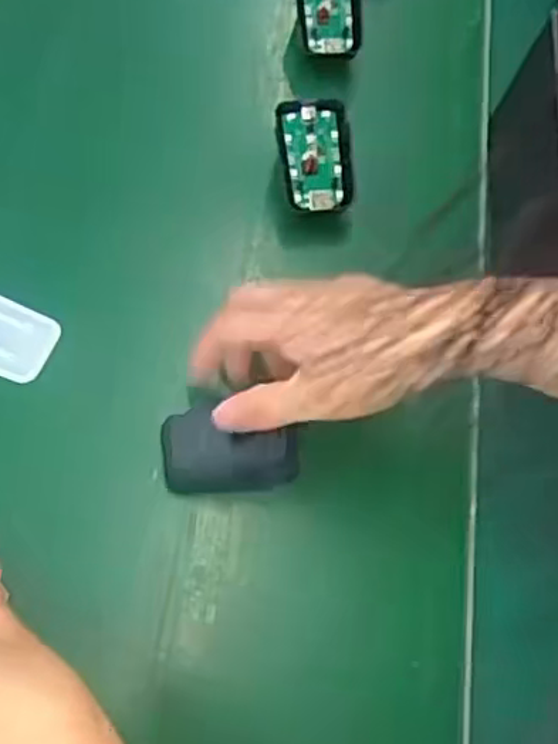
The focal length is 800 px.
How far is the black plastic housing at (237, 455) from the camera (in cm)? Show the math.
Opposite edges: (160, 445), (297, 445)
Actual size: about 7.0 cm
Apparent size = 297 - 160 = 137 px
Depth = focal length * actual size / apparent size = 800 * 7.0 / 137 = 40.9 cm
